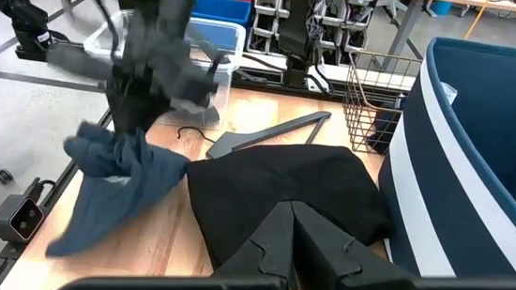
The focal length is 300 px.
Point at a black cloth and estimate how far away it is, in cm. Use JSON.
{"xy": [315, 175], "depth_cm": 47.1}
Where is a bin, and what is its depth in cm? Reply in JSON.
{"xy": [469, 173], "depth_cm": 24.0}
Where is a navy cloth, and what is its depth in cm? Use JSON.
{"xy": [133, 170], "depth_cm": 38.8}
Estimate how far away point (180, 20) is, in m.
0.317
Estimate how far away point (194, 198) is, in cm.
40.6
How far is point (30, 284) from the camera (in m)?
0.364
